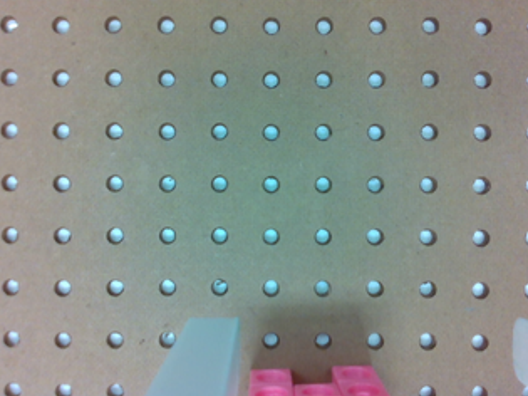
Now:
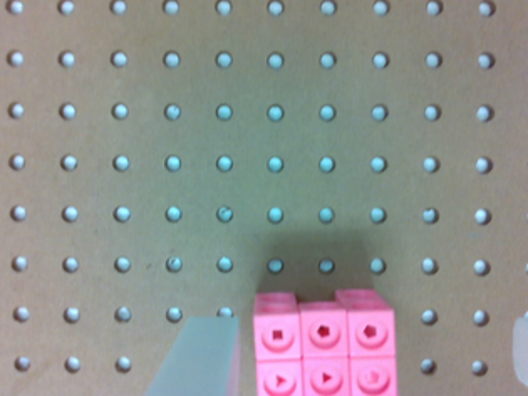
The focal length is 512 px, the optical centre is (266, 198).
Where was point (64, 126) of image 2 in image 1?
[58, 198]
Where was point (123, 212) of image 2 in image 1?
[116, 285]
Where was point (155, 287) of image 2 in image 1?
[147, 362]
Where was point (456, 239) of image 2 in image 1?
[454, 313]
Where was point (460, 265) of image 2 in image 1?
[458, 340]
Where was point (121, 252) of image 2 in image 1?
[113, 326]
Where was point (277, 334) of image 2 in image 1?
out of view
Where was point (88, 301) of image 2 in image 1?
[78, 376]
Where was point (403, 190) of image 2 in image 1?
[399, 263]
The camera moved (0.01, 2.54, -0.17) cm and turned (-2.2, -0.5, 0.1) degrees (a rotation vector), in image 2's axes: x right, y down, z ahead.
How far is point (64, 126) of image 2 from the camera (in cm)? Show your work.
Same point in image 1: (58, 198)
Lens distortion: small
Without the rotation = (58, 198) rotated by (2.2, 0.5, -0.1) degrees = (63, 179)
Parallax in y = 179 − 126 = 53 px
Pixels from centre = 179 − 198 = -19 px
Depth = (focal length × move down − pixels from centre × move ahead) ÷ parallax = (512 × 2.54 − (-19) × (-0.17)) ÷ 53 = (1300.48 − 3.23) ÷ 53 = 1297.25 ÷ 53 = 24.5 cm
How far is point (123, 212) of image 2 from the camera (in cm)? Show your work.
Same point in image 1: (116, 285)
Lens distortion: small
Without the rotation = (116, 285) rotated by (2.2, 0.5, -0.1) degrees = (122, 265)
Parallax in y = 265 − 212 = 53 px
Pixels from centre = 265 − 198 = 67 px
Depth = (focal length × move down − pixels from centre × move ahead) ÷ parallax = (512 × 2.54 − 67 × (-0.17)) ÷ 53 = (1300.48 − (-11.39)) ÷ 53 = 1311.87 ÷ 53 = 24.8 cm
